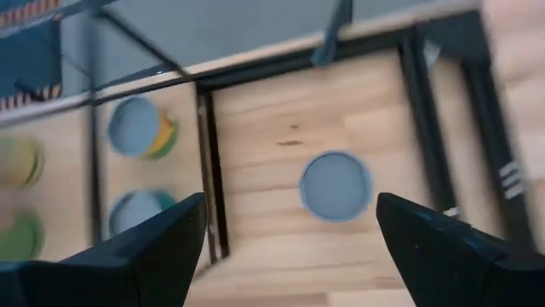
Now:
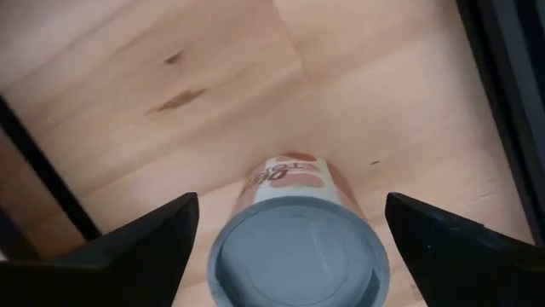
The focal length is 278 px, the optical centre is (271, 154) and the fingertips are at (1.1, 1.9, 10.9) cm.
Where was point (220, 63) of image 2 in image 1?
[314, 134]
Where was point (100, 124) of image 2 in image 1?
[252, 141]
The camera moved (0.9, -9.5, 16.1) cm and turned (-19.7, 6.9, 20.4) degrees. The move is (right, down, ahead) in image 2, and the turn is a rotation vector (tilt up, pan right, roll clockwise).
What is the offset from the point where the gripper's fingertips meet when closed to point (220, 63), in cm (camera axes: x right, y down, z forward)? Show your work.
Same point in image 1: (314, 134)
Lens distortion: small
Corrected for the turn = (314, 134) rotated by (19.7, -6.9, -20.4) degrees = (255, 25)
Shift in y = 25 − 63 = -38 px
Pixels from centre = 25 − 154 = -129 px
Depth = (focal length × move down − pixels from centre × move ahead) ÷ shift = (278 × (-9.5) − (-129) × 16.1) ÷ (-38) = (-2641 − (-2076.9)) ÷ (-38) = -564.1 ÷ (-38) = 14.8 cm
Right of the camera = (x − centre x) × depth ÷ focal length = (220 − 271) × 14.8 ÷ 278 = -2.7 cm
Down from the camera = (y − centre y) × depth ÷ focal length = (63 − 154) × 14.8 ÷ 278 = -4.8 cm
Offset = (right, down, depth) − fingertips = (-2.7, -4.8, 14.8) − (1.1, 1.9, 10.9) = (-3.8, -6.7, 3.9) cm
Between the fingers? no
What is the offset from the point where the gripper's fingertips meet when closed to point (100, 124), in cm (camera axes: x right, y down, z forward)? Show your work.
Same point in image 1: (252, 141)
Lens distortion: small
Corrected for the turn = (252, 141) rotated by (19.7, -6.9, -20.4) degrees = (194, 55)
Shift in x = 194 − 100 = 94 px
Pixels from centre = 194 − 271 = -77 px
Depth = (focal length × move right − pixels from centre × move ahead) ÷ shift = (278 × 0.9 − (-77) × 16.1) ÷ 94 = (250.2 − (-1239.7)) ÷ 94 = 1489.9 ÷ 94 = 15.9 cm
Right of the camera = (x − centre x) × depth ÷ focal length = (100 − 271) × 15.9 ÷ 278 = -9.8 cm
Down from the camera = (y − centre y) × depth ÷ focal length = (124 − 154) × 15.9 ÷ 278 = -1.7 cm
Offset = (right, down, depth) − fingertips = (-9.8, -1.7, 15.9) − (1.1, 1.9, 10.9) = (-10.9, -3.6, 5.0) cm
Between the fingers? no
